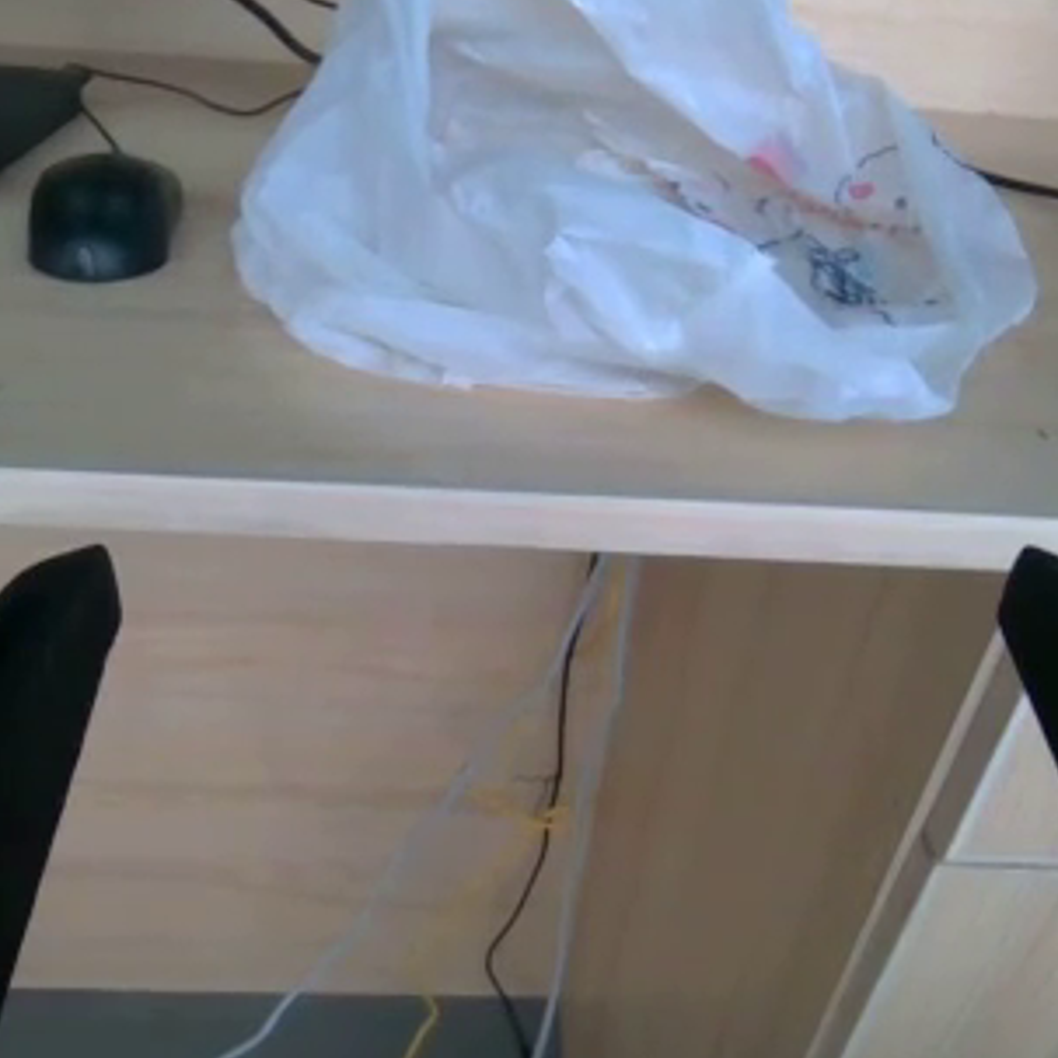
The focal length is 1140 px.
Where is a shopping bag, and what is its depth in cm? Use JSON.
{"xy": [630, 190], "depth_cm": 30.8}
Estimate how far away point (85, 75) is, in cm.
58.5
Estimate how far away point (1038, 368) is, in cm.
41.0
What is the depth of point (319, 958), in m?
1.19
